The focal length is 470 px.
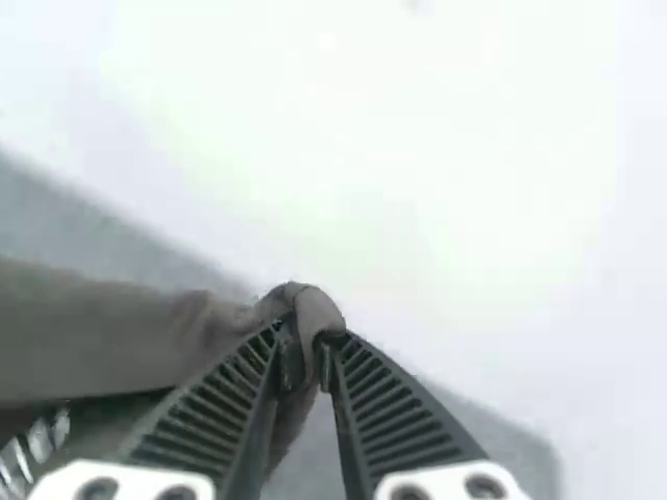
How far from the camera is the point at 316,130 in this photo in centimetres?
46.7

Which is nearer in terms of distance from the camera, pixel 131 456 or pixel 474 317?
pixel 131 456

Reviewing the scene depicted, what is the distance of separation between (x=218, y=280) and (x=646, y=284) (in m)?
0.476

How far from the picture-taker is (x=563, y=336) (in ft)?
1.897

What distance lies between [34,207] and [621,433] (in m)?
0.760

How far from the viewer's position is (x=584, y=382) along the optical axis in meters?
0.626

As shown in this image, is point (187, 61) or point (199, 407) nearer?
point (199, 407)

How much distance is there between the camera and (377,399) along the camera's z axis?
0.322ft

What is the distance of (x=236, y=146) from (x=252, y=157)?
20 millimetres

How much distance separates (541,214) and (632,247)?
10.5 cm

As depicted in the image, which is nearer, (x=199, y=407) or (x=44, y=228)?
(x=199, y=407)

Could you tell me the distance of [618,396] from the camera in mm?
633

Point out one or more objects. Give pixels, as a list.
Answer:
- olive shirt (116, 333)

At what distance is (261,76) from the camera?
0.433m

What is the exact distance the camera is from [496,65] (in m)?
0.395

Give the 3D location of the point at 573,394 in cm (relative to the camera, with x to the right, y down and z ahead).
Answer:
(31.3, 19.6, 64.2)

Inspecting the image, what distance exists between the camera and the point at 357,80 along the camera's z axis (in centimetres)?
42.5

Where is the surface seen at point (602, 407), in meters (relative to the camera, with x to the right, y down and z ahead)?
(0.353, 0.215, 0.643)
